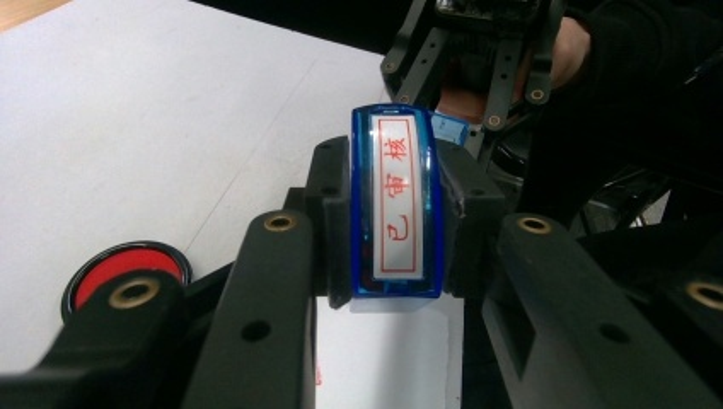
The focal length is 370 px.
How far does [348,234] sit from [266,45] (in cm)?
43.5

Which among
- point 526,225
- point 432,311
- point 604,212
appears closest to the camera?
point 526,225

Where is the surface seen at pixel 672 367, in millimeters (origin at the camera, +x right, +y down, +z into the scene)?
(40, 21, 47)

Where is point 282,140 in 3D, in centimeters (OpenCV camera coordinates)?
(-7.4, -6.0, 34.8)

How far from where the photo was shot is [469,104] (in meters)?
0.228

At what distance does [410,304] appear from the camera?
10.1cm

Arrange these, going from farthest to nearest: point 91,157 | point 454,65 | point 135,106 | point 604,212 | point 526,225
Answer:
1. point 604,212
2. point 135,106
3. point 91,157
4. point 454,65
5. point 526,225

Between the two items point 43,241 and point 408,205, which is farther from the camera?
point 43,241

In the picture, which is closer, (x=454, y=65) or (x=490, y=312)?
(x=490, y=312)

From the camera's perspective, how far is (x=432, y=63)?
18.1 centimetres

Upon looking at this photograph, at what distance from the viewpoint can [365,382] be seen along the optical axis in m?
0.221

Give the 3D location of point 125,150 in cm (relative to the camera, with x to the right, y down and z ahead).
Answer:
(-19.5, -4.5, 30.4)

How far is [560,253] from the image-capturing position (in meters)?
0.070

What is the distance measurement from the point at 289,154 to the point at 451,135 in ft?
0.665

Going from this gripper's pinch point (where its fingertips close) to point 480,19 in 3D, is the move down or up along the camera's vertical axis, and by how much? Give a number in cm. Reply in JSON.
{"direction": "up", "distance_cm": 8.5}

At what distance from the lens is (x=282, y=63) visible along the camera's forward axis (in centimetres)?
43.4

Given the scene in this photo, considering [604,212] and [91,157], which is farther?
[604,212]

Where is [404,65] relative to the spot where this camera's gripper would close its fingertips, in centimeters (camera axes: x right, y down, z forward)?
(1.7, -6.6, 8.1)

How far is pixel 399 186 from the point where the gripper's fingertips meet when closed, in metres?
0.013

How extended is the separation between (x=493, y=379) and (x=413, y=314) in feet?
0.209

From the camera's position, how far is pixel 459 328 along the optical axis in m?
0.255

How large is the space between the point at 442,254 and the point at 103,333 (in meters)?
0.071

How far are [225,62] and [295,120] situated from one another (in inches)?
4.88

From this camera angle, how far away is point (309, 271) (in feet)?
0.216

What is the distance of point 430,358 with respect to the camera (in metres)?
0.237

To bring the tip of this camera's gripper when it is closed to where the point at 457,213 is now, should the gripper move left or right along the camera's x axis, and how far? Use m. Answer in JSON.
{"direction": "right", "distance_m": 0.018}

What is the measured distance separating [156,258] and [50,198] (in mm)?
103
